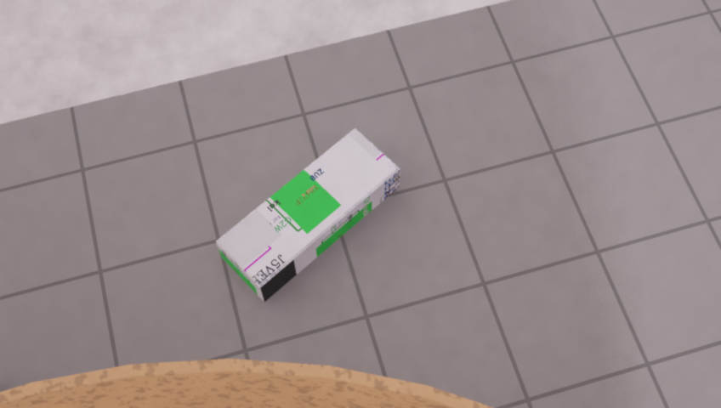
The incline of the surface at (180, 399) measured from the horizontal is 90°.
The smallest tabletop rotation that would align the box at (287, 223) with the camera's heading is 48°.
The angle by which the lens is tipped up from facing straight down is 27°.
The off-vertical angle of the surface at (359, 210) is 0°.
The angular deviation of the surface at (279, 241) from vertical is 90°.
